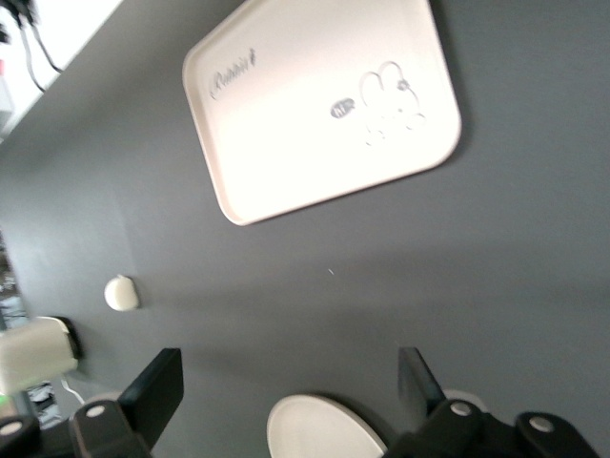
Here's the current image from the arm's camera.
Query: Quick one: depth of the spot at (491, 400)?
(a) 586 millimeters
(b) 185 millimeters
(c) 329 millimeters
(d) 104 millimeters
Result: (c)
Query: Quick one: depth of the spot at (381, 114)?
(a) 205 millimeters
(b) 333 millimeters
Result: (b)
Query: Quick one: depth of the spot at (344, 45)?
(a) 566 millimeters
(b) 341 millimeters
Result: (b)
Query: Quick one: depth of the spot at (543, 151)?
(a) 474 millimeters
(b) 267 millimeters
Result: (b)
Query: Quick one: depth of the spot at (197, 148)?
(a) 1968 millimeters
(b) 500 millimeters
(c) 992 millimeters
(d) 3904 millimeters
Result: (b)
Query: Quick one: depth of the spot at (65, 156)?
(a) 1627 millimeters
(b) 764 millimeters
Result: (b)
